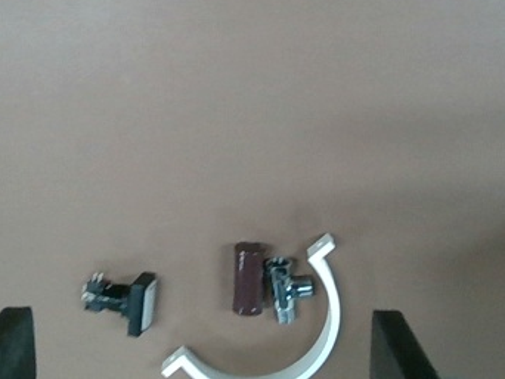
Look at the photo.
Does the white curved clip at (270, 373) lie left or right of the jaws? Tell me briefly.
Right, that's it.
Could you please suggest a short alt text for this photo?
Several small parts, including a white curved piece and a dark brown cylinder, lie on a plain brownish surface.
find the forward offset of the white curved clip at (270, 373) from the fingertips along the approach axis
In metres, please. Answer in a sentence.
The white curved clip at (270, 373) is 0.364 m ahead.
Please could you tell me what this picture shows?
It shows a white curved piece, a dark brown cylinder, a shiny metal fitting and a small black and silver part on a plain brownish surface, with dark gripper fingers at the lower edges.
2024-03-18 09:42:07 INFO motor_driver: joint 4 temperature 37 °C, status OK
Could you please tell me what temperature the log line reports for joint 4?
The log line reports 37 °C for joint 4.
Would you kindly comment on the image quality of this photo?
The picture is somewhat soft and grainy, with muted lighting and faint shadows.
